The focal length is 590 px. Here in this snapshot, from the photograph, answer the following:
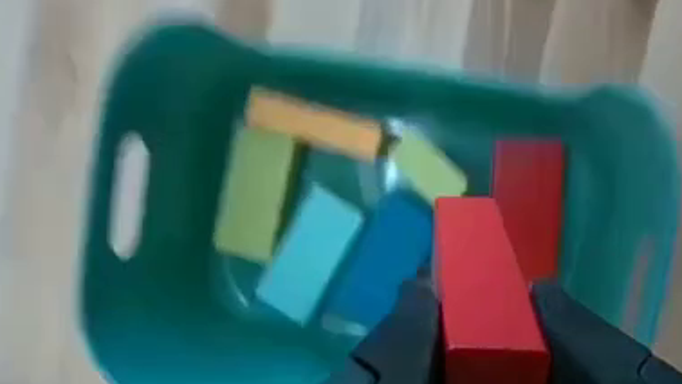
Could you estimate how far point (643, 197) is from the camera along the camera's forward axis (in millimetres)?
197

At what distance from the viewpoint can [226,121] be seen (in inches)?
11.46

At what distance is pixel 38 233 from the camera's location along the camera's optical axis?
342 millimetres

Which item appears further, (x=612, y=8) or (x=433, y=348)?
(x=612, y=8)

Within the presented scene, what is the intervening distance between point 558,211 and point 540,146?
1.15 inches

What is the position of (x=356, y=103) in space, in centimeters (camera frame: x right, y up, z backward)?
(0.8, 4.2, -27.9)

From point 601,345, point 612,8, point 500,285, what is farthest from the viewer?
point 612,8

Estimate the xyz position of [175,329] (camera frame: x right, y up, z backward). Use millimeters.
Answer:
(-74, -63, -277)

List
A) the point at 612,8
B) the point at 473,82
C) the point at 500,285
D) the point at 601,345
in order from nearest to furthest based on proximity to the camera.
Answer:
the point at 601,345 → the point at 500,285 → the point at 473,82 → the point at 612,8

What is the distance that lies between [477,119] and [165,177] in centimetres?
14.0

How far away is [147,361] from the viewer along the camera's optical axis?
0.255 metres

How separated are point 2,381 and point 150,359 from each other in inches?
6.03

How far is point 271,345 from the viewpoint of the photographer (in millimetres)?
287

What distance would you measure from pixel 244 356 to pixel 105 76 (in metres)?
0.163

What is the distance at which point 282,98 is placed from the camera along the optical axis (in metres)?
0.285

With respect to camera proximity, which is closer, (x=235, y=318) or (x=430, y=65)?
(x=430, y=65)

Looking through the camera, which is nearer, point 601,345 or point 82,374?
point 601,345

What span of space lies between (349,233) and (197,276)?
8.1 cm

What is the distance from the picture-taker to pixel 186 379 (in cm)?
25.5

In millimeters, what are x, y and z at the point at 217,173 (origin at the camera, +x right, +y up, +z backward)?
(-59, 9, -296)

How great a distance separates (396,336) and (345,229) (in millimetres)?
190

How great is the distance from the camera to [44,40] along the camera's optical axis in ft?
1.094

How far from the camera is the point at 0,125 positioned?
345 mm
